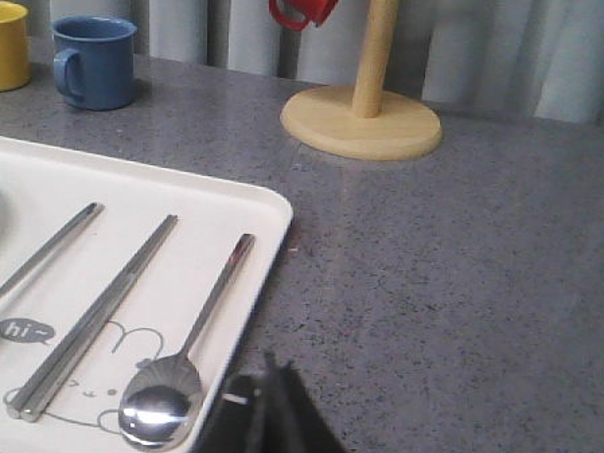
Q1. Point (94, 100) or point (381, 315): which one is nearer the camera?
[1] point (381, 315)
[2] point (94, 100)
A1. 1

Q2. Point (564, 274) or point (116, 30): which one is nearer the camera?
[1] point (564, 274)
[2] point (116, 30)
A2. 1

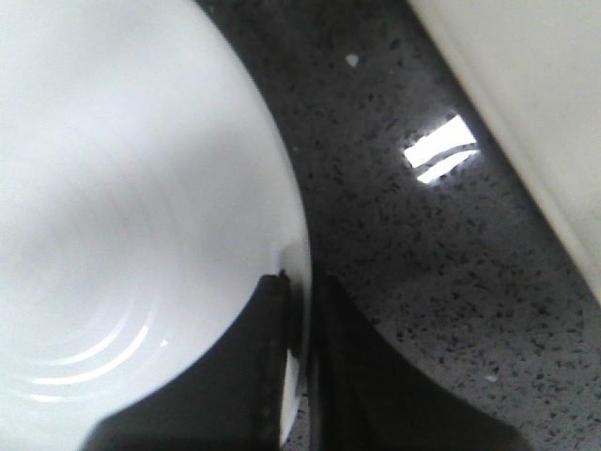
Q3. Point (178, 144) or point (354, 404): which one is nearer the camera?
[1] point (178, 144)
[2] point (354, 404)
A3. 2

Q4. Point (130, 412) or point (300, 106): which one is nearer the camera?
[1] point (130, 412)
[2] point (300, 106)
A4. 1

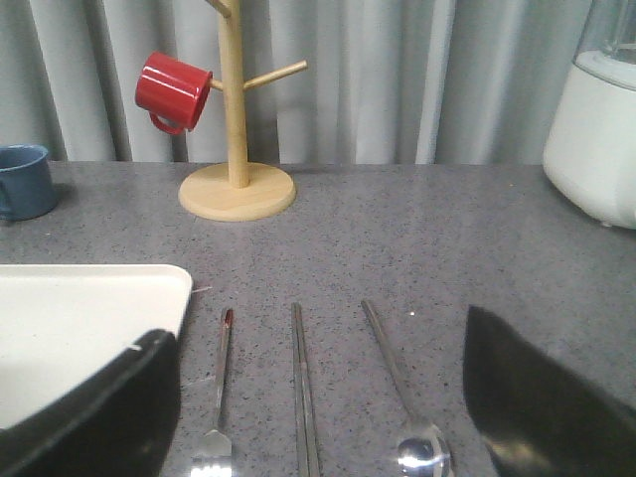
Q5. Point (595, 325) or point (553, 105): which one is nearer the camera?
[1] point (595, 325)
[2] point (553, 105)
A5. 1

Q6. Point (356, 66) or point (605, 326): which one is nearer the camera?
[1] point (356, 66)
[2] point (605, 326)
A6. 2

